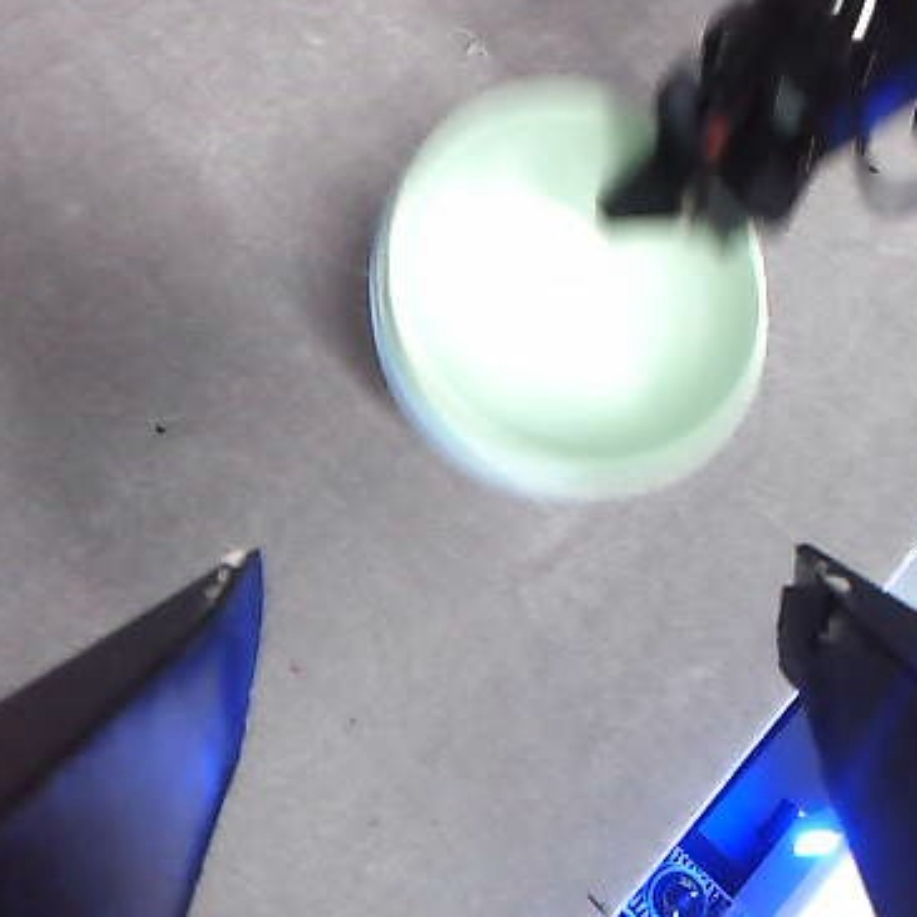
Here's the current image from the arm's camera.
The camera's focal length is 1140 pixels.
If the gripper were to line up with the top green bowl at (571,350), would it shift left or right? right
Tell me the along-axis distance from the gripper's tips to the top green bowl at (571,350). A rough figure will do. 12 in
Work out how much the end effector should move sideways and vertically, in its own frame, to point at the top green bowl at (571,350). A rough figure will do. right: 1 in, down: 3 in
